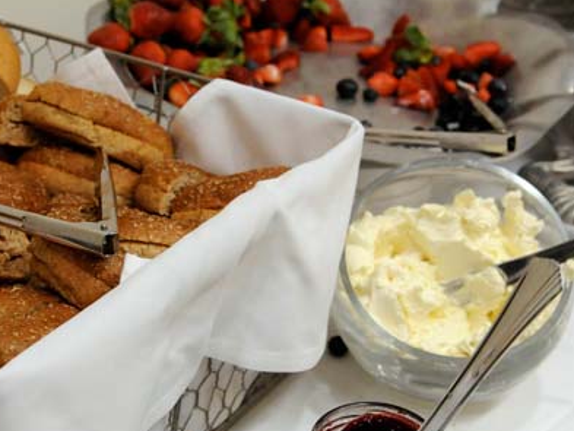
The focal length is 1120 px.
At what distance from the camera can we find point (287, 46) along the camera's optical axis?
133 centimetres

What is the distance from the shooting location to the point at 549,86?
1.16 metres

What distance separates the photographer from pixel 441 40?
1.34 meters

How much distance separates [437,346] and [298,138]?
177 millimetres

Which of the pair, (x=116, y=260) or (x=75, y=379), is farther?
(x=116, y=260)

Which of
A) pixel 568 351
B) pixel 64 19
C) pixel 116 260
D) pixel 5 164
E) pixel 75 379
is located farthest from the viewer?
pixel 64 19

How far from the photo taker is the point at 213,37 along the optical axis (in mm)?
1237

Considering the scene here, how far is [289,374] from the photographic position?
33.0 inches

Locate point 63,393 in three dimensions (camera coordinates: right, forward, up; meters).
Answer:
(-0.11, 0.53, -0.08)

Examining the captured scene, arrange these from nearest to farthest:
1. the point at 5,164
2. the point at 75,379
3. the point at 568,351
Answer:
the point at 75,379 → the point at 5,164 → the point at 568,351

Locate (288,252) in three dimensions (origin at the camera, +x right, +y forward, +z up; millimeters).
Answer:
(1, 677, -22)

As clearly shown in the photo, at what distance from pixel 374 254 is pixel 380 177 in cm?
7

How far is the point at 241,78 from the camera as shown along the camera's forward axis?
112 cm

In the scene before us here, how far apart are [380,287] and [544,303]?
0.70 ft

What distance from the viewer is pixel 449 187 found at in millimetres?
910

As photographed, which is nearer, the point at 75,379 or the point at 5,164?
the point at 75,379

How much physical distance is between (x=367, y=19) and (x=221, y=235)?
84 centimetres

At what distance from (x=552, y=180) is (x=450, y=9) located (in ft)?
1.15

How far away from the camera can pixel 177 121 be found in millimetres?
812

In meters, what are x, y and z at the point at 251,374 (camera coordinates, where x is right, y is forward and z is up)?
(-0.02, 0.78, -0.11)

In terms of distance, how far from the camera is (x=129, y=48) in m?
1.19

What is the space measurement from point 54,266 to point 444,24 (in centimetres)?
81

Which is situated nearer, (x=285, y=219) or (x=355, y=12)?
(x=285, y=219)
